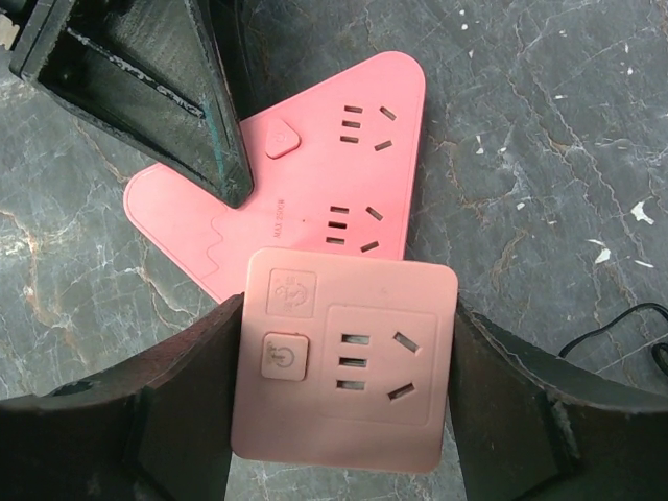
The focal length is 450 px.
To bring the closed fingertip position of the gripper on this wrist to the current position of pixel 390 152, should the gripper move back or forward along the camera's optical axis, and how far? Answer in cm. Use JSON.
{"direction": "forward", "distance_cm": 3.5}

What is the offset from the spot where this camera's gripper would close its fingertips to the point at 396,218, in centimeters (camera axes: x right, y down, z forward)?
(2.2, -3.0, 3.4)

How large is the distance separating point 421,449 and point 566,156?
0.150 metres

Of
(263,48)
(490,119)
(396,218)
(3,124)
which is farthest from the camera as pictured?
(3,124)

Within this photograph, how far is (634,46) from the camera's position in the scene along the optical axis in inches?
7.82

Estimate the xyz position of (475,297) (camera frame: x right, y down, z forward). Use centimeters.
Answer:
(6.5, 2.2, 20.5)

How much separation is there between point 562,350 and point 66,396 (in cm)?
19.2

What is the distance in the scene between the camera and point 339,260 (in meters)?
0.124

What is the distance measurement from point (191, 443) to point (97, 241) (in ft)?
0.595

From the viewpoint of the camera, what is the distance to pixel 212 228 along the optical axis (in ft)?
0.599

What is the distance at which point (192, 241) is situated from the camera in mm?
183

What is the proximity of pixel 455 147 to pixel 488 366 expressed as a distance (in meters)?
0.139

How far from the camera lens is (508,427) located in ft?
0.270

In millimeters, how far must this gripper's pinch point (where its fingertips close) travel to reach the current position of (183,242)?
75

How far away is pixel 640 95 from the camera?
7.76 inches

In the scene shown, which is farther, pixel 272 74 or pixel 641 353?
pixel 272 74

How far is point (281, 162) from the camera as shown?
0.602ft

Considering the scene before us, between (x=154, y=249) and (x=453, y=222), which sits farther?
(x=154, y=249)

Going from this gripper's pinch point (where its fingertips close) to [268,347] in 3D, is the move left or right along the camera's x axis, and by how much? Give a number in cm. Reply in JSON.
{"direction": "left", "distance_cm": 2.1}

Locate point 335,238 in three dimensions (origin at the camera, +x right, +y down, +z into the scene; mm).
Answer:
(1, -5, 183)

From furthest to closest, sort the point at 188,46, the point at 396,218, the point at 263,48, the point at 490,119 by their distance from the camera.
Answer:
the point at 263,48, the point at 490,119, the point at 396,218, the point at 188,46

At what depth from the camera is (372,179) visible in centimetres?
18.4

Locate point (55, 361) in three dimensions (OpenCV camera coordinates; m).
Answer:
(-0.146, 0.058, 0.240)

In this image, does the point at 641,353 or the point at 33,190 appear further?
the point at 33,190

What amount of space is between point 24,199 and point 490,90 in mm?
249

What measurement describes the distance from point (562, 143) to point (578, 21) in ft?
0.190

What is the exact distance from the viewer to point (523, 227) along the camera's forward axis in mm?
203
